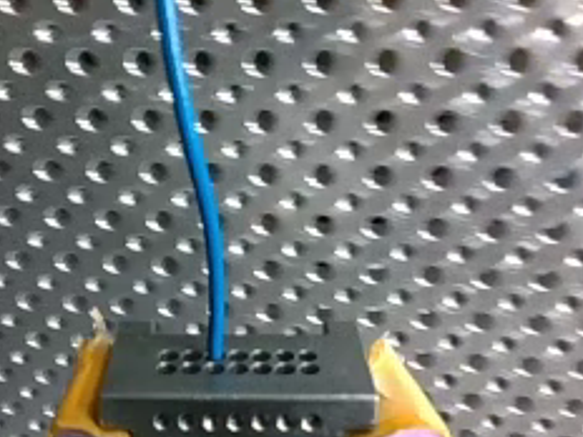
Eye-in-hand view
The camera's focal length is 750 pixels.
The distance between the lens and the connector seen at (239, 377) is 12.0 cm.
From the viewpoint of this photo, the surface at (33, 121) is 26.7 cm away.
The camera sees the surface at (71, 94) at a depth of 26.0 cm.
The surface at (327, 104) lies at roughly 25.6 cm from the camera.
